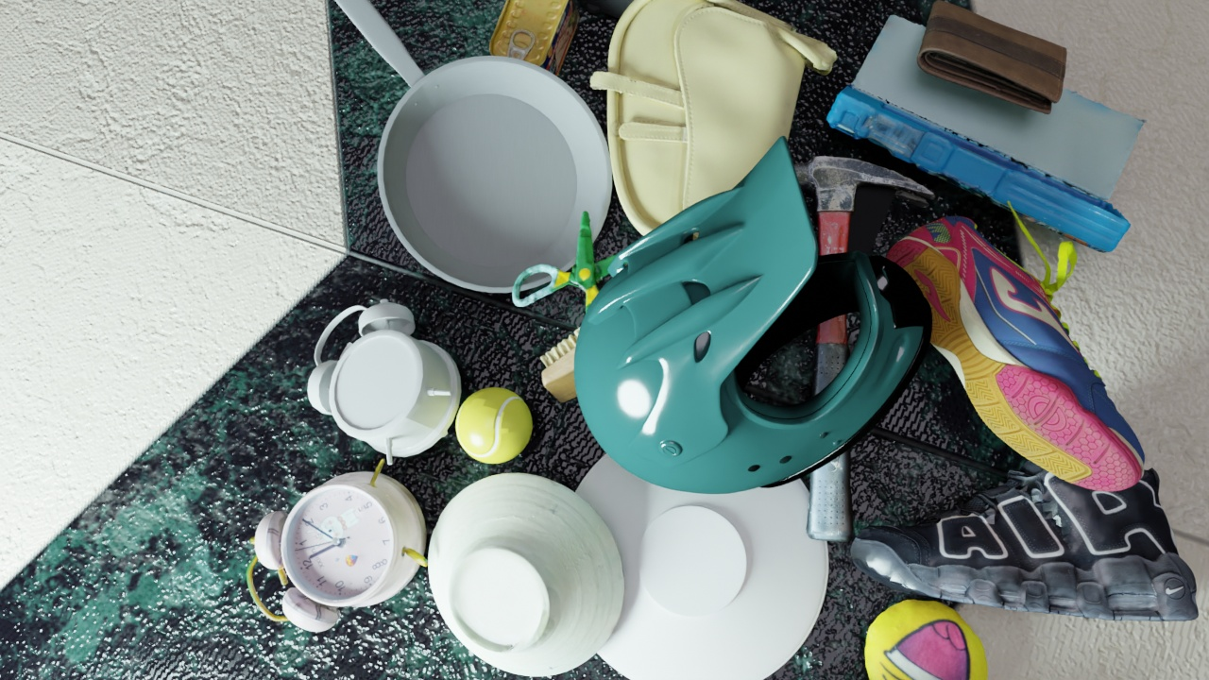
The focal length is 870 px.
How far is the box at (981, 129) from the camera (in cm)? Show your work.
Opposite edges: (840, 92), (1130, 225)
Physical size: about 27.3 cm
Size in the image = sqrt((1130 - 840)^2 + (225 - 92)^2) = 319 px
Depth = focal length * physical size / size in the image = 870 * 27.3 / 319 = 74.5 cm
